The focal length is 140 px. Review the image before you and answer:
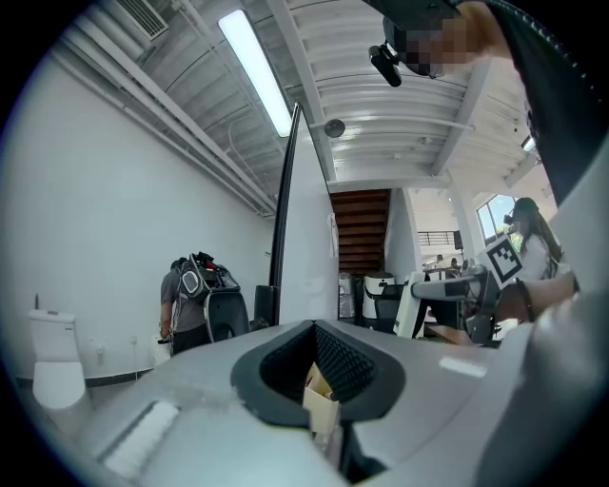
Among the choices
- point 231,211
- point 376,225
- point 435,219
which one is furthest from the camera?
point 435,219

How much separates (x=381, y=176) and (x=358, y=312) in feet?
8.022

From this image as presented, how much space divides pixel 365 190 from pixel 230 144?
7.510ft

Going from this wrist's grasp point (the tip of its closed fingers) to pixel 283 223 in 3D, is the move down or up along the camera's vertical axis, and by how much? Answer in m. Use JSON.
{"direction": "up", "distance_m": 0.092}

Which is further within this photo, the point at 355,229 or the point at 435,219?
the point at 435,219

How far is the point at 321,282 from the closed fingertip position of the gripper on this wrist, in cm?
46.8

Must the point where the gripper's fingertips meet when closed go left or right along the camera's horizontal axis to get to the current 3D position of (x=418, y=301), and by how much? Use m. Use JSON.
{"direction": "right", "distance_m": 0.168}

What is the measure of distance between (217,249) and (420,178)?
3322 millimetres

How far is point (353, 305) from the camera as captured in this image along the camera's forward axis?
2546 millimetres

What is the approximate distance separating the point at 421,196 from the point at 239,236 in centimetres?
439.8

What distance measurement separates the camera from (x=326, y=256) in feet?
2.393

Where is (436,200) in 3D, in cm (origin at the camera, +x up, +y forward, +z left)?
(122.4, 302.3, -345.8)

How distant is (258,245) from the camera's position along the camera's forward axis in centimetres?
311.5

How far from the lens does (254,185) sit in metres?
2.157

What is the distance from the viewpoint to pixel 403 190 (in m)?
2.051

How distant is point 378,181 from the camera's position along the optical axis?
191.9 centimetres

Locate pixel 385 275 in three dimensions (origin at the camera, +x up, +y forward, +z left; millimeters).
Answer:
(-562, 2465, -1450)

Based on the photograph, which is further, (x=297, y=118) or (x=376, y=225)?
(x=376, y=225)

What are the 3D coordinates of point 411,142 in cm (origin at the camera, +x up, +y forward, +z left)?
(138.5, 142.5, -138.1)

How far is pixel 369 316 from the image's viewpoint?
89.98 inches

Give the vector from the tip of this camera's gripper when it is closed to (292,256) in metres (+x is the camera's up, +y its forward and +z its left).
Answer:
(0.031, 0.174, 0.039)

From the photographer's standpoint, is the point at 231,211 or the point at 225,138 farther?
the point at 231,211

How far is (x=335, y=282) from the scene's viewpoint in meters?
1.116

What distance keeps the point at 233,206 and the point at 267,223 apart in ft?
3.844

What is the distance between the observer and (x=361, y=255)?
3434 millimetres

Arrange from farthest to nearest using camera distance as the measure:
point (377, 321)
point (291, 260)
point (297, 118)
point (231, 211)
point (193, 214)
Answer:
point (231, 211) > point (193, 214) > point (377, 321) > point (297, 118) > point (291, 260)

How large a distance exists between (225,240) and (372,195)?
2.677m
